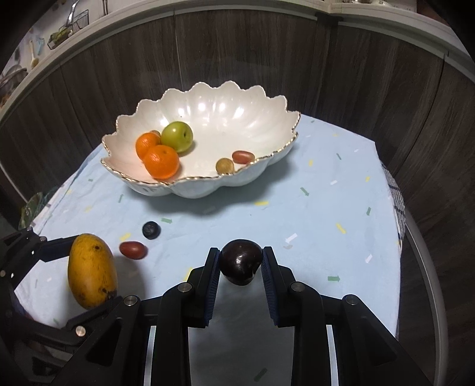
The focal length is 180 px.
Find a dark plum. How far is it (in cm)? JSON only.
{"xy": [241, 261], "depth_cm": 10.4}
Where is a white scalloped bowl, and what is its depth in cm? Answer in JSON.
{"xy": [237, 107], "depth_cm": 30.5}
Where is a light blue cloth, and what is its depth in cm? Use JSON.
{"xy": [327, 208], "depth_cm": 20.6}
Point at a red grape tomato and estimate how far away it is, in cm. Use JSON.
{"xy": [133, 250], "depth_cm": 16.3}
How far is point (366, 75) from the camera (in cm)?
27.0
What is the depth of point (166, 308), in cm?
6.3
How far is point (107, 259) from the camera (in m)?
0.105
